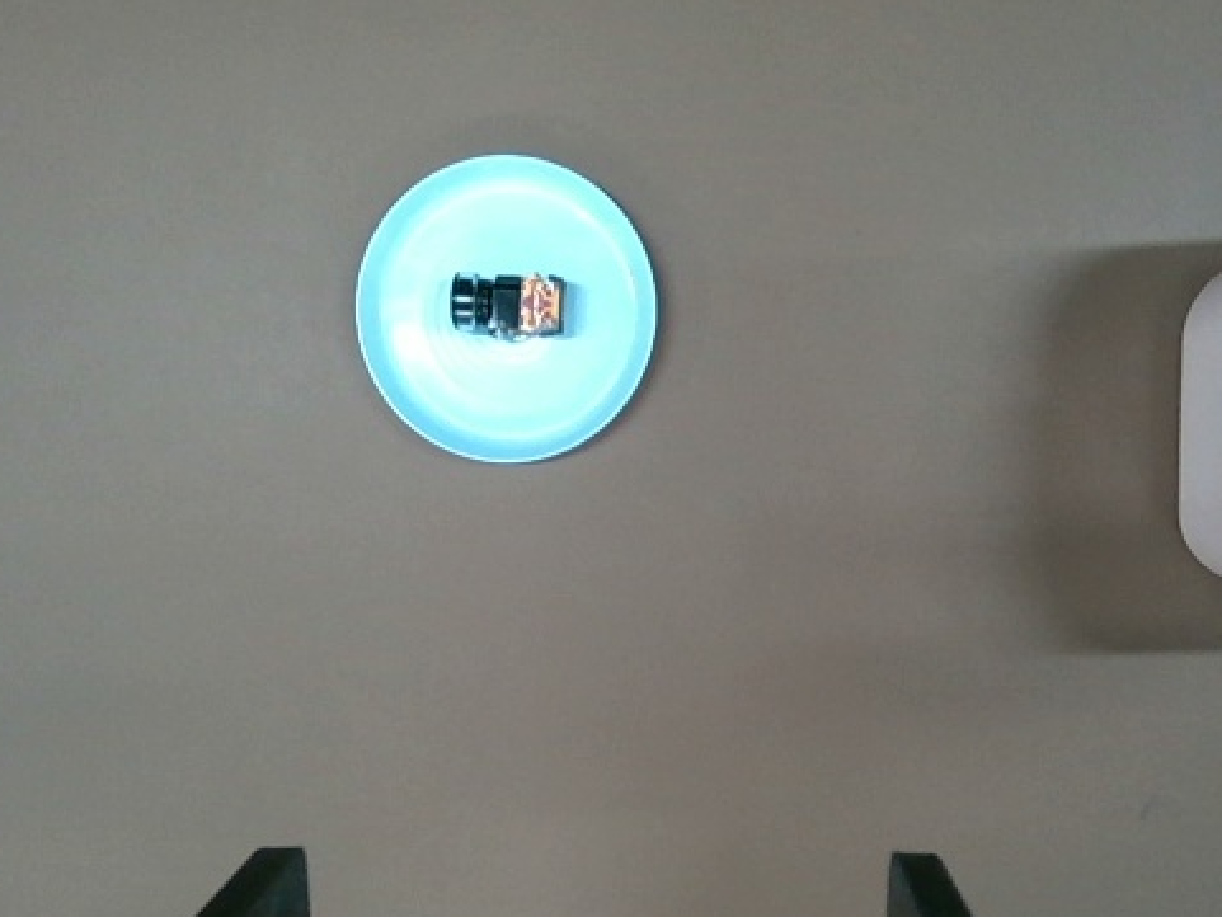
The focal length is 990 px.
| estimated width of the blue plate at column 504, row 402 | 7.2 in. |
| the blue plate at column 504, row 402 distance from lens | 24.5 in. |
